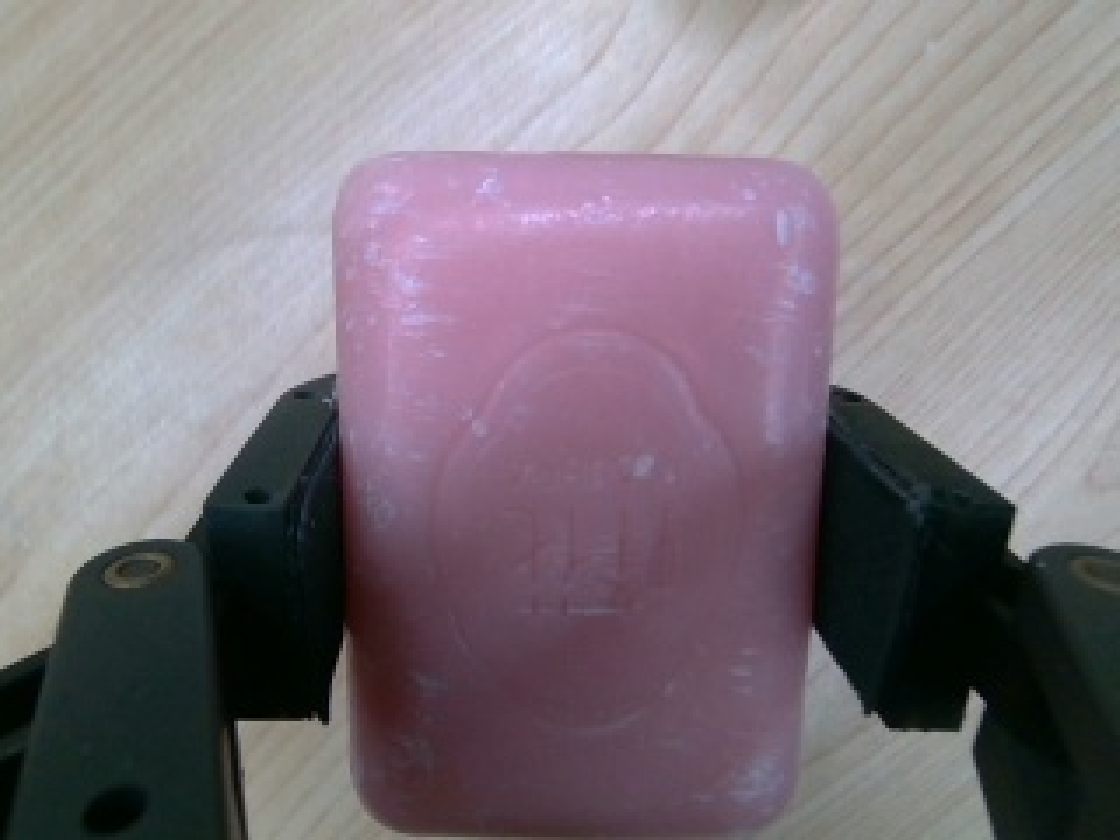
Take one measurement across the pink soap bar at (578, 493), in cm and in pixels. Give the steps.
Actual size ≈ 5.2 cm
Endpoints: (348, 493), (817, 493)
Size in pixels = 817 - 348 = 469 px
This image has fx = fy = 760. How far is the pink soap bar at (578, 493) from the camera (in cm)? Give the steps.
Distance = focal length * actual size / size in pixels = 760 * 5.2 / 469 = 8.4 cm
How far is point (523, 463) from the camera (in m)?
0.080
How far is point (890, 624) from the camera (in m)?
0.075
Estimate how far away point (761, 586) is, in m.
0.084
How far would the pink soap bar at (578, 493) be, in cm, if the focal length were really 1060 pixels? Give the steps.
Distance = focal length * actual size / size in pixels = 1060 * 5.2 / 469 = 11.8 cm
